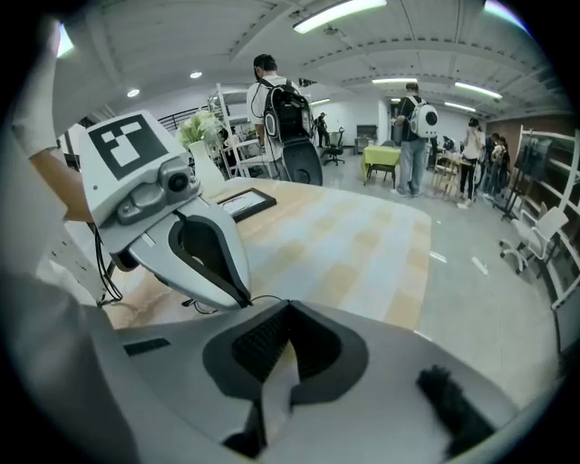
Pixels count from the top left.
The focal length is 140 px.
Camera distance of point (323,281)? Tell me briefly.

Roughly 5.3 inches from the viewpoint.

Camera distance of point (345,238)? Tell me briefly.

Roughly 7.0 inches from the viewpoint.

Camera distance of point (291,198)? Tell me briefly.

Roughly 12.2 inches from the viewpoint.

